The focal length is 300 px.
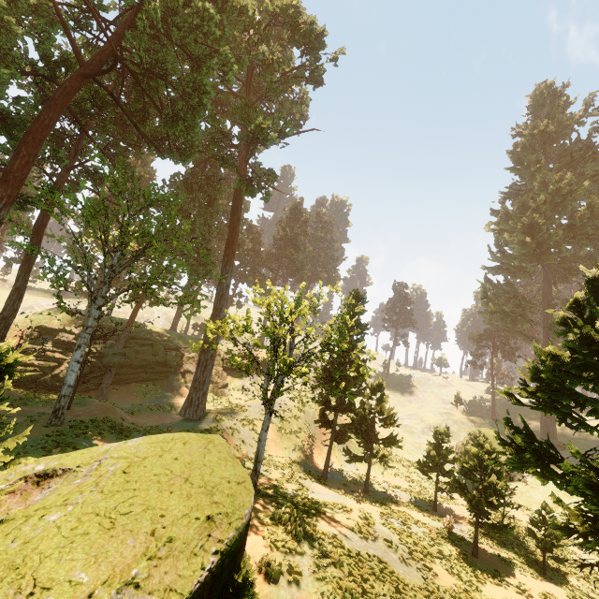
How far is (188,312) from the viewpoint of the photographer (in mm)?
73500

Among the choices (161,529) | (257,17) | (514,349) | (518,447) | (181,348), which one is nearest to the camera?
(161,529)

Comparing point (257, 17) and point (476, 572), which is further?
point (257, 17)

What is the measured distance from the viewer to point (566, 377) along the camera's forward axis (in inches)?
415

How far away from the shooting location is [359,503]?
63.2 ft

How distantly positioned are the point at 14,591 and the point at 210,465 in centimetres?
303

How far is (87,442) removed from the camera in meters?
16.2

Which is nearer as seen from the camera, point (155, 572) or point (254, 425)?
point (155, 572)

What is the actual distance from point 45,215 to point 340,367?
2561 cm

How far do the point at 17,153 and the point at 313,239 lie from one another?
5590cm

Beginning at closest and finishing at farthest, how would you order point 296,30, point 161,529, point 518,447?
point 161,529 < point 518,447 < point 296,30

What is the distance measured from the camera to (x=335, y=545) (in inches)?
466

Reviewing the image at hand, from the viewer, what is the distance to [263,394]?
47.6 ft

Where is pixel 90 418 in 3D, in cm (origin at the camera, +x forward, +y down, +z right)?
(2034, 811, -1421)

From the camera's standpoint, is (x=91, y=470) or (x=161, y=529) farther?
(x=91, y=470)

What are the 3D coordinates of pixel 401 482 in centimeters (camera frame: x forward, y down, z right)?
(2870, 1754, 973)

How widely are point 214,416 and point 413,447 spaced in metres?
26.3

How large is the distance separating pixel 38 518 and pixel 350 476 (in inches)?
1053

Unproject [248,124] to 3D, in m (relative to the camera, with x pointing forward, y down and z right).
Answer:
(22.91, -13.42, -3.90)

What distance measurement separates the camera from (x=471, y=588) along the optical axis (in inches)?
528

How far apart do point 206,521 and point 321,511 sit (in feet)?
37.5

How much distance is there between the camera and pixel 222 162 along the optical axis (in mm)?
23953

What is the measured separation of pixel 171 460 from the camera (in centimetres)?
634
